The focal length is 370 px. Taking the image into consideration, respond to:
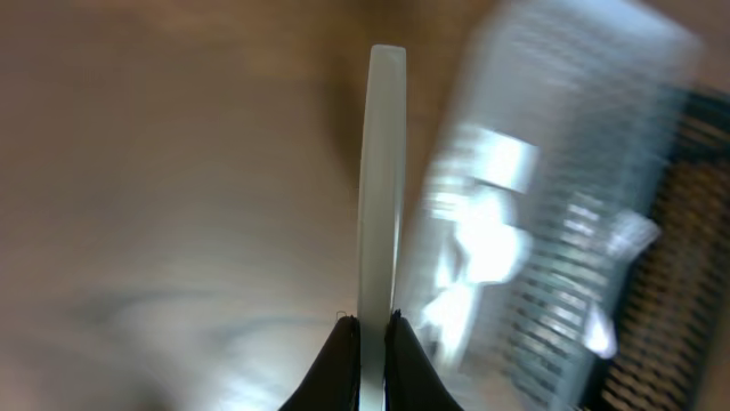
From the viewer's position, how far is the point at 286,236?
11.85 inches

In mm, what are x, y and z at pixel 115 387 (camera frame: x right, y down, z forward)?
(-191, 137, 278)

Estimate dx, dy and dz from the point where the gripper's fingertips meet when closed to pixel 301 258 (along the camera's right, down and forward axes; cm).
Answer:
(-5.3, 0.9, 21.0)

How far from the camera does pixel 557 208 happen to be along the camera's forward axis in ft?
1.180

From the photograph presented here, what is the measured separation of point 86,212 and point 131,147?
0.057 metres

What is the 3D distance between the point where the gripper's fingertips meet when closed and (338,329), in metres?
0.014

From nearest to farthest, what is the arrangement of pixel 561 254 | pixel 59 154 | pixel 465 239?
1. pixel 59 154
2. pixel 465 239
3. pixel 561 254

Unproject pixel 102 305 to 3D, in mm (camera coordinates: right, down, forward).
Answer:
(-197, 73, 272)

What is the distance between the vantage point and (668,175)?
1.118 feet

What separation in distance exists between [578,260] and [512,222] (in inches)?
3.46

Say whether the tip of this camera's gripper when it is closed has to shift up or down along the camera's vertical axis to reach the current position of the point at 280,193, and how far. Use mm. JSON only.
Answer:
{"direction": "up", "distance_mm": 44}

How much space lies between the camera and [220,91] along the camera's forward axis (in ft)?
0.928

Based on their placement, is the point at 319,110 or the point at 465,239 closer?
the point at 319,110

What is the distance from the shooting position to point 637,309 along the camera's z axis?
341 millimetres

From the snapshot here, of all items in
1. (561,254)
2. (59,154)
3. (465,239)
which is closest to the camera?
(59,154)

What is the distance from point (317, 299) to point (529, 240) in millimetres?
207

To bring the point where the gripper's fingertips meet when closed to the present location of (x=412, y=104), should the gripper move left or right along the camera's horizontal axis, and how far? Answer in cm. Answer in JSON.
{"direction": "right", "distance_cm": 3.9}

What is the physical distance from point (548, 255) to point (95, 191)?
1.281 feet

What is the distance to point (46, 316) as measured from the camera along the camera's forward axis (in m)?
0.264

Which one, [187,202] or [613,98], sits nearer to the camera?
[187,202]

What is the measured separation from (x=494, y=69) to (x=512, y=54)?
2.4 cm

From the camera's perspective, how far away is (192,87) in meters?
0.278

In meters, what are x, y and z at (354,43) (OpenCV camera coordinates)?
(-0.011, -0.134, 0.305)

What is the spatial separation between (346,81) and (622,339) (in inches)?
13.61

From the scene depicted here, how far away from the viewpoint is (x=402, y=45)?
0.314 meters

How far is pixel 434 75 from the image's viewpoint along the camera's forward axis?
323mm

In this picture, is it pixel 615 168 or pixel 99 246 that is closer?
pixel 99 246
